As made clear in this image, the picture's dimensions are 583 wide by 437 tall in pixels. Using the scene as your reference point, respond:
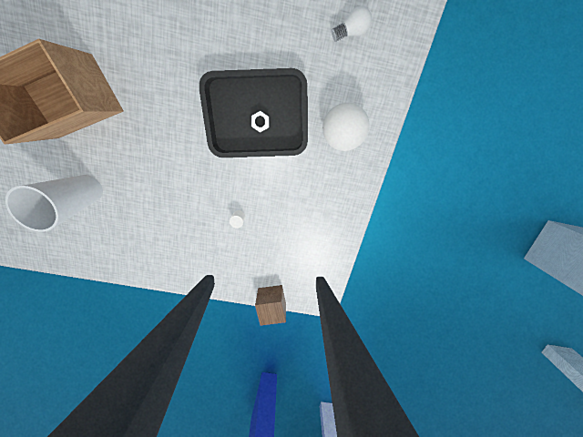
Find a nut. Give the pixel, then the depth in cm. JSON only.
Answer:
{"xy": [254, 121], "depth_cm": 38.6}

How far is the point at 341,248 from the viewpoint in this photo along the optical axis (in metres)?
0.490

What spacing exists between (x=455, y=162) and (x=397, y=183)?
0.241 m

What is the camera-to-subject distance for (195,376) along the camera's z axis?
1.547m

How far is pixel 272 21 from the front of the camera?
35.2cm

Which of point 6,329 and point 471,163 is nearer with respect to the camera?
point 471,163

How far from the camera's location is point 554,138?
1.024m

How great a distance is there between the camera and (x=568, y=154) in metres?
1.048

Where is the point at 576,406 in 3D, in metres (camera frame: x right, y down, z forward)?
(1.870, 1.236, 1.679)

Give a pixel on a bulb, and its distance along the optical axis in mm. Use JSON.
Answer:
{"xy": [353, 24], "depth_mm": 330}

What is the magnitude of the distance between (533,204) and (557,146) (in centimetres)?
25.0

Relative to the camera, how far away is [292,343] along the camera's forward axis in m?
1.447

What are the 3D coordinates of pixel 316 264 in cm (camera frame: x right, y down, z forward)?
(4.9, 9.1, 50.3)

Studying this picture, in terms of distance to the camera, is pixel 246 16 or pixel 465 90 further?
pixel 465 90

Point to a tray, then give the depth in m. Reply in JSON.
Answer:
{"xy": [249, 98], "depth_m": 0.386}

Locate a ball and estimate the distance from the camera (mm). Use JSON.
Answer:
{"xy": [345, 127], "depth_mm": 343}

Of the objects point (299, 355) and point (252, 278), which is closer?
point (252, 278)

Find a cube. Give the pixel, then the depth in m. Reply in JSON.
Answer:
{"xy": [271, 305], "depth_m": 0.478}

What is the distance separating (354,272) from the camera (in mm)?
1265

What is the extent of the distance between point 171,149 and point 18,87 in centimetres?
21.9

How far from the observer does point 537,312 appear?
1370 millimetres

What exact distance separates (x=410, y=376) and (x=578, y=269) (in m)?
1.025

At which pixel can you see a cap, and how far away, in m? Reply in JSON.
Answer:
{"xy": [237, 218], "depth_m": 0.437}
